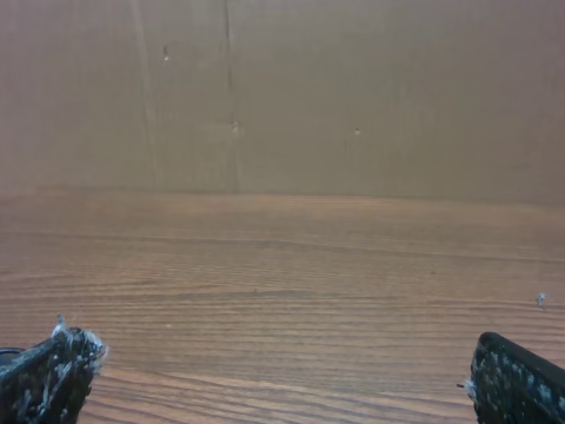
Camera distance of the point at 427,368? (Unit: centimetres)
31.2 centimetres
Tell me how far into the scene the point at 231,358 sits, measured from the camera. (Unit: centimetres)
33.0 centimetres
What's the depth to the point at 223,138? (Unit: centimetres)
61.9 centimetres
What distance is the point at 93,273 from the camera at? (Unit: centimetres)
45.1 centimetres
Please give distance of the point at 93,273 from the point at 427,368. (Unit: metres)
0.374 metres
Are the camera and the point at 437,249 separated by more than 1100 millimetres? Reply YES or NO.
NO
